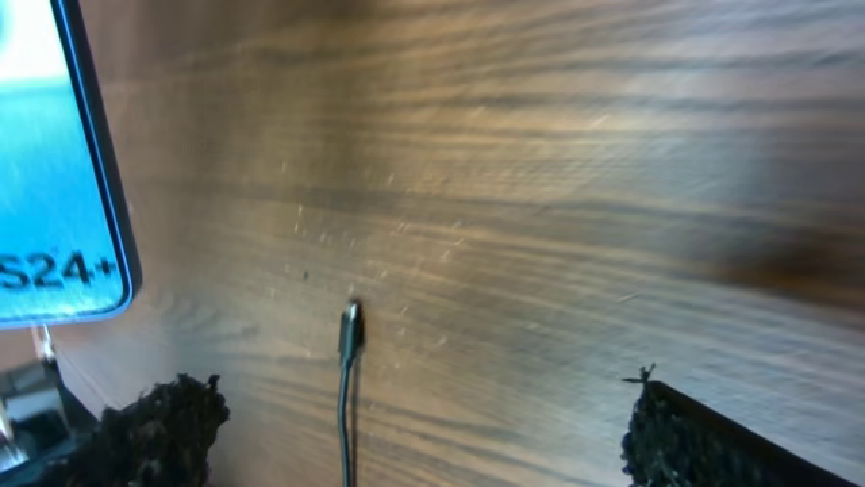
(1) Measure the sideways offset of the phone from the jaws. I need it in meters.
Solution: Left 0.086m.
(2) tcp to the phone along the approach axis, how far
I need it in meters.
Solution: 0.019m.
